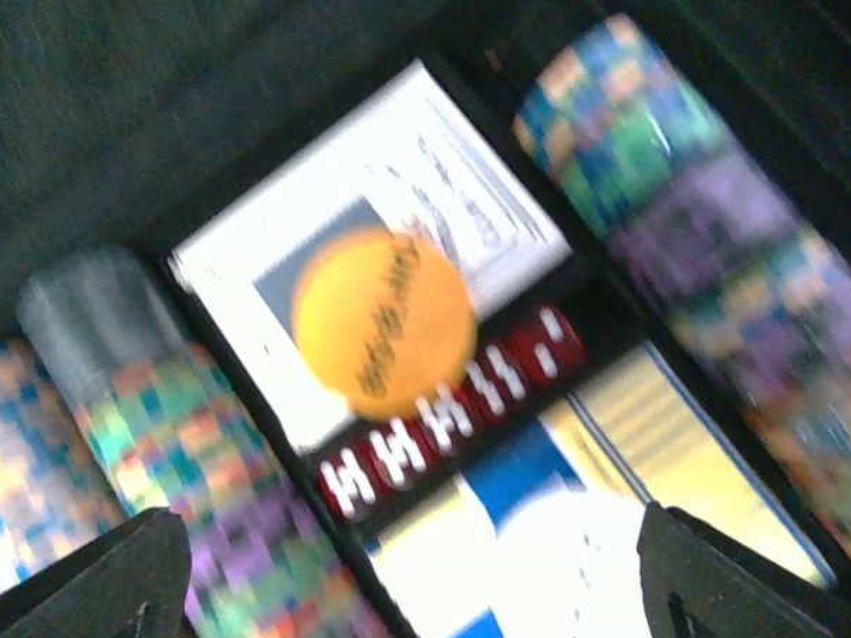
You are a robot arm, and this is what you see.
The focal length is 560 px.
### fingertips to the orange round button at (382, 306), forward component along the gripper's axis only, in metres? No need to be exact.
Approximately 0.06 m.

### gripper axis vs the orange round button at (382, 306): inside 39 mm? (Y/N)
Y

